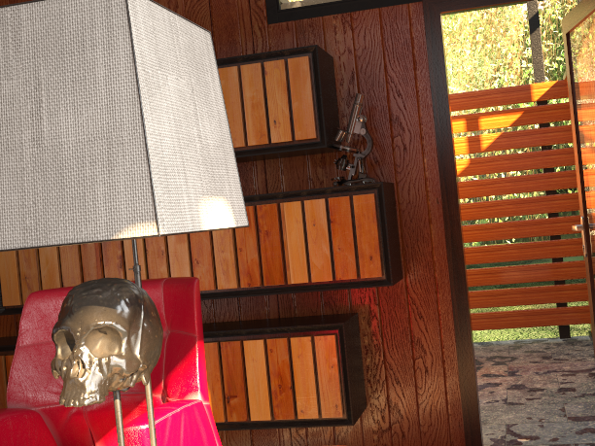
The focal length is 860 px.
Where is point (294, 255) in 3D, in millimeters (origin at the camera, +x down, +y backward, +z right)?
(121, -3271, -13)

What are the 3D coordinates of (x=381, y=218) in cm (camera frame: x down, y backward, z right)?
(-2, -321, 31)

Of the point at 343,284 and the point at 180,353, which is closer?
the point at 180,353

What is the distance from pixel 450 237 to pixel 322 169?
1.95 ft

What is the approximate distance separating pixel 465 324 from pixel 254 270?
870mm

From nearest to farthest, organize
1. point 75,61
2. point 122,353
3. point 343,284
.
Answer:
point 75,61
point 122,353
point 343,284

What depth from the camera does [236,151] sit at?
3347 mm

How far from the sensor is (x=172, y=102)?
3.32 feet

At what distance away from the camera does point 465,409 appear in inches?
135

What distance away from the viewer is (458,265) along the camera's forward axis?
343 centimetres

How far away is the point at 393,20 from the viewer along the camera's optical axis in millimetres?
3472

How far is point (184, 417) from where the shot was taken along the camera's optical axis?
2.19 m

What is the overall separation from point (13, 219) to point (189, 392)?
4.91 ft

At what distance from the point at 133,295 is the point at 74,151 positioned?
0.77ft

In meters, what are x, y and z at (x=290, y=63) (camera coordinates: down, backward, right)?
(-0.60, -3.26, -0.03)

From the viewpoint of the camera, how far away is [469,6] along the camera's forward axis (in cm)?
339

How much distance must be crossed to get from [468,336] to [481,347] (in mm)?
3169

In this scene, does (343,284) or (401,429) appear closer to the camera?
(343,284)

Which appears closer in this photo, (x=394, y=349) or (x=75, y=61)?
(x=75, y=61)

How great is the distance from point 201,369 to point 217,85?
4.41 feet

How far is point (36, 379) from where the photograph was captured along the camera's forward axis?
2.53 meters

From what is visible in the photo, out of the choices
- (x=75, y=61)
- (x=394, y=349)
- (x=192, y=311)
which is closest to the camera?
(x=75, y=61)

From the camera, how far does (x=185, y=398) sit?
2389mm
